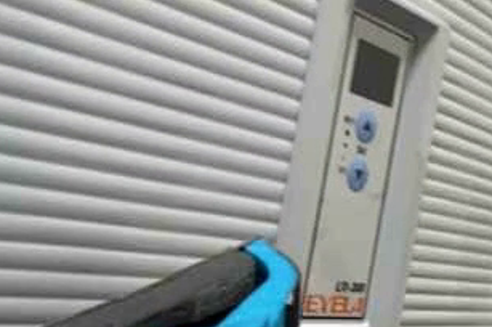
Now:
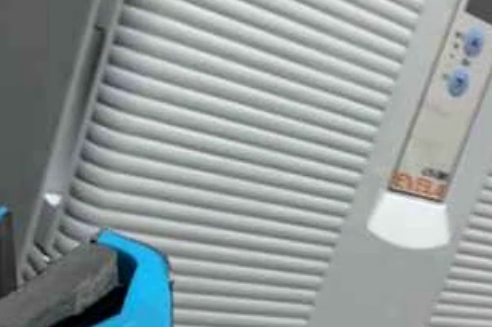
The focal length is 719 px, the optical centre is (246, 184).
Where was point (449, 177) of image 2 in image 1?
[366, 287]
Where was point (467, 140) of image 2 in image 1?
[377, 240]
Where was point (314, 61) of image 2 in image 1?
[181, 175]
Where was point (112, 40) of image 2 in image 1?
out of view
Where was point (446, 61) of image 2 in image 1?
[339, 152]
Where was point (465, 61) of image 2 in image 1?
[360, 149]
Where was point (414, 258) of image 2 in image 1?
out of view
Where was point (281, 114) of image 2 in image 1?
[148, 250]
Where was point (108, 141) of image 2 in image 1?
out of view
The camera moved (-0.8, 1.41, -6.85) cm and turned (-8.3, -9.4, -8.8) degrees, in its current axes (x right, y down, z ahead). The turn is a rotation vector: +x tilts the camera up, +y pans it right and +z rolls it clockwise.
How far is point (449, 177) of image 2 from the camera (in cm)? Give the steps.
In image 1: (366, 287)
Lens distortion: small
With the camera's turn undone = (366, 287) rotated by (8.3, 9.4, 8.8) degrees = (479, 211)
Parallax in y = 211 - 177 = 34 px
Pixels from centre = 211 - 184 = 27 px
Depth = (focal length × move down - pixels from centre × move ahead) / parallax = (719 × 1.41 - 27 × (-6.85)) / 34 = (1013.79 - (-184.95)) / 34 = 1198.74 / 34 = 35.3 cm
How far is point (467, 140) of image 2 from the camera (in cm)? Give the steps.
In image 1: (377, 240)
Lens distortion: small
With the camera's turn undone = (377, 240) rotated by (8.3, 9.4, 8.8) degrees = (500, 166)
Parallax in x = 500 - 467 = 33 px
Pixels from centre = 500 - 246 = 254 px
Depth = (focal length × move right - pixels from centre × move ahead) / parallax = (719 × (-0.8) - 254 × (-6.85)) / 33 = (-575.2 - (-1739.9)) / 33 = 1164.7 / 33 = 35.3 cm
